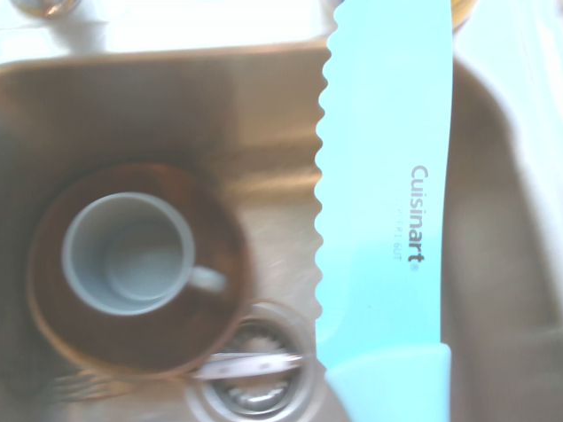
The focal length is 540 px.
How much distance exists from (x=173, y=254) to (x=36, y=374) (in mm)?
143

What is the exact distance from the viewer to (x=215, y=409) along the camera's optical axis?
444 millimetres

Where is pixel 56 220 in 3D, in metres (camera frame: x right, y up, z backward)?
(-0.184, -0.008, -0.443)

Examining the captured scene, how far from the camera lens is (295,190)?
1.625 feet

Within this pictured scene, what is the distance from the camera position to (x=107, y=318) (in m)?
0.444

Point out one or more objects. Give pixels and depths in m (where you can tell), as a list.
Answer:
- brown bowl (58, 327): 0.435 m
- grey mug (131, 251): 0.455 m
- serrated blade (387, 177)

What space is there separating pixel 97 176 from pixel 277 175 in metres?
0.155

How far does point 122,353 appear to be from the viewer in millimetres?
441

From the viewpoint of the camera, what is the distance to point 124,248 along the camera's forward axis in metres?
0.455

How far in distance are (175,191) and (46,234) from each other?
0.358ft

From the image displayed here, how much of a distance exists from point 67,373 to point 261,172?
0.235m

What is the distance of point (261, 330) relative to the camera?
470 mm

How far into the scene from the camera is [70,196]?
1.468 ft

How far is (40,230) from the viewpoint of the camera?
441 millimetres

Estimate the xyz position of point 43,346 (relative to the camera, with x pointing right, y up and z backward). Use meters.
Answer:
(-0.195, -0.111, -0.446)
